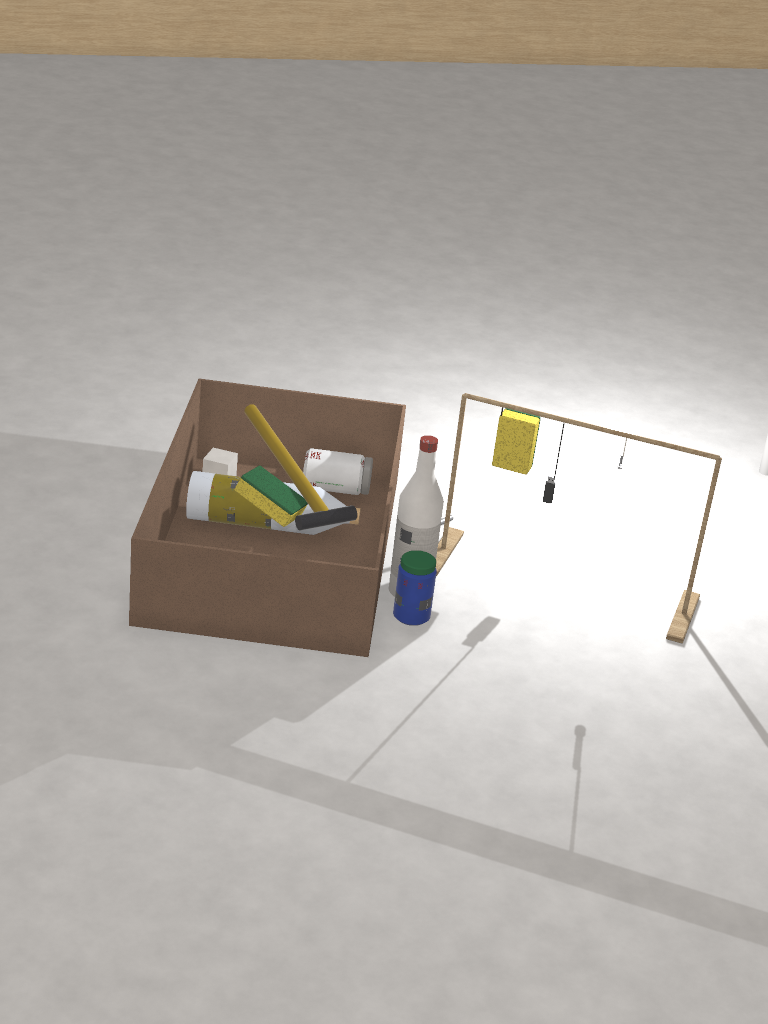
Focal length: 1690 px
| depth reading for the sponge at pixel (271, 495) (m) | 2.97 |
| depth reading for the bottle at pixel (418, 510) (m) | 2.85 |
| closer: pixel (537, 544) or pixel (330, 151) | pixel (537, 544) |
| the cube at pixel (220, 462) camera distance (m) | 3.19 |
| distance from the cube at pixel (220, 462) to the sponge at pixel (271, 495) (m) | 0.25 |
